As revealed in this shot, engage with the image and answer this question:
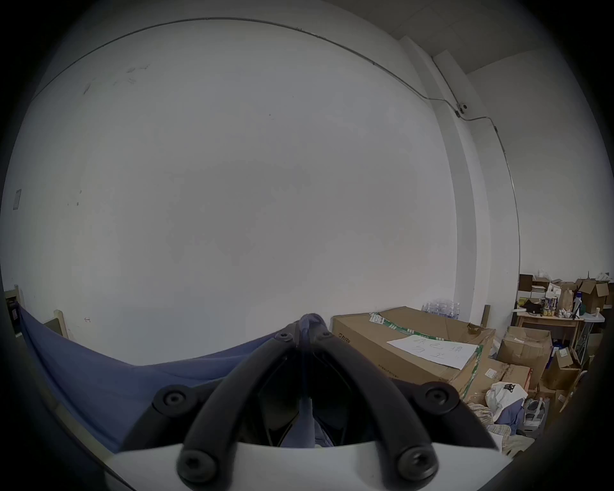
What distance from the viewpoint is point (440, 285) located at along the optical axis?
1.227 meters

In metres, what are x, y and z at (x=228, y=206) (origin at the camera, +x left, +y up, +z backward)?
(0.297, 0.148, -0.635)

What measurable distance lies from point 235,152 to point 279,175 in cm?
20.7

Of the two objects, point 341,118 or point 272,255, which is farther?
point 341,118

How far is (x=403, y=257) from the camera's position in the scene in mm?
1001

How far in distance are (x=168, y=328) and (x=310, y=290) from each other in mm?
626

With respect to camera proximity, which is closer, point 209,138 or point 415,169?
point 209,138

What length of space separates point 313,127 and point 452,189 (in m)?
1.461

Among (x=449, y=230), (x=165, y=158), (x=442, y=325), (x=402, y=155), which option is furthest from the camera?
(x=449, y=230)

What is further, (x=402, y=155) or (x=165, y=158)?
(x=402, y=155)

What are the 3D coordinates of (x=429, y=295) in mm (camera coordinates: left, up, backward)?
(-926, -378, -1147)

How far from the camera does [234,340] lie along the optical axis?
64.2 centimetres

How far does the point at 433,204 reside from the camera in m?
1.153

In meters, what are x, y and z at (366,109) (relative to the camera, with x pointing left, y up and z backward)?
(-0.378, 0.873, -0.905)

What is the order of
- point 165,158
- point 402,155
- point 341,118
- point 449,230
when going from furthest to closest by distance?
1. point 449,230
2. point 402,155
3. point 341,118
4. point 165,158

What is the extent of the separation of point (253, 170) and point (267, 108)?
34.2 cm

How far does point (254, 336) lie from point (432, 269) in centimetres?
127.4

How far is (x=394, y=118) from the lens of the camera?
100.7 cm

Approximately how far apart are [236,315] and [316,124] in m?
0.943

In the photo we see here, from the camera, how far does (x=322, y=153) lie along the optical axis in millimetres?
789

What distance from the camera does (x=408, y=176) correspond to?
1028 mm

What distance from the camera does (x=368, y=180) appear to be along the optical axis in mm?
893

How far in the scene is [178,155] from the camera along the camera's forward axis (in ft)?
1.787
